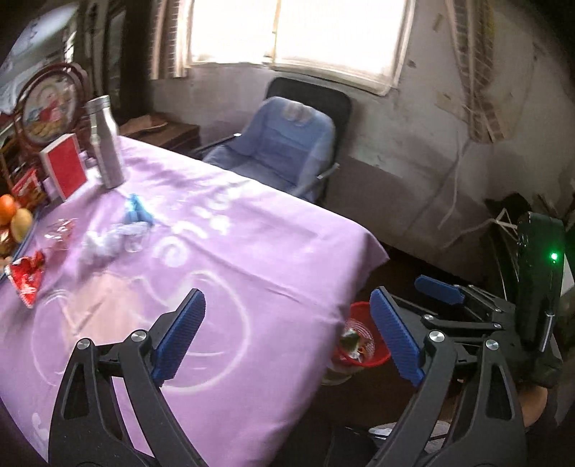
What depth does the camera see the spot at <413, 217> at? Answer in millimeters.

1046 millimeters

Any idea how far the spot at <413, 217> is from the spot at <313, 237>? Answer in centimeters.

94.9 centimeters

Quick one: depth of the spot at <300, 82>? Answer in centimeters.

77.4 centimeters

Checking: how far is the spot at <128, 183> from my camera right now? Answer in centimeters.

39.3 centimeters

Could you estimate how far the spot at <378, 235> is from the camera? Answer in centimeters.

122.9 centimeters

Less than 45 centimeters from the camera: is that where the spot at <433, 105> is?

no

